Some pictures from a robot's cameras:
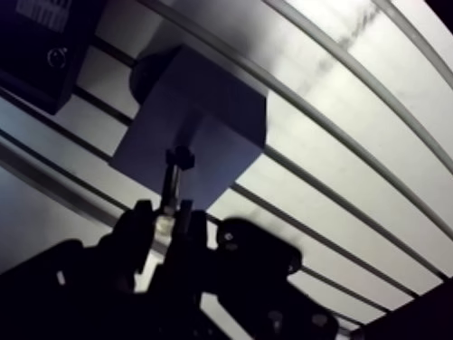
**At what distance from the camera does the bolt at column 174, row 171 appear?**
That's 195 mm.

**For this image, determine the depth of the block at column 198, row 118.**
The camera is 194 mm from the block at column 198, row 118.

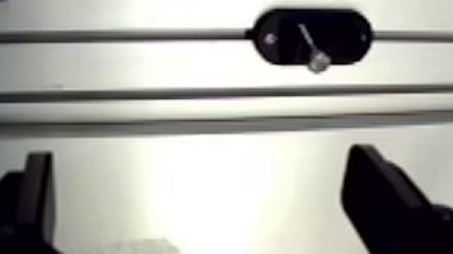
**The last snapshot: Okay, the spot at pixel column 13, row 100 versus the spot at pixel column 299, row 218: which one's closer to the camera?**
The closer one is the spot at pixel column 13, row 100.

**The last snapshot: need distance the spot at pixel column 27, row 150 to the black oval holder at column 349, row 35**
Estimated: 274 mm.

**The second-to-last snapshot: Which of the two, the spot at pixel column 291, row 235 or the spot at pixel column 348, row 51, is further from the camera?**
The spot at pixel column 291, row 235, I'd say.

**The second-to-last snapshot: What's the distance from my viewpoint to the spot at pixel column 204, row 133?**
Approximately 200 mm.

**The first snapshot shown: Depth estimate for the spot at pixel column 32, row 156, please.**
Close to 324 mm.

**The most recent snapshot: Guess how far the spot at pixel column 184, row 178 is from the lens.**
514 mm, roughly.

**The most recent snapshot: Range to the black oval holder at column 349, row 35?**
476 mm, roughly.

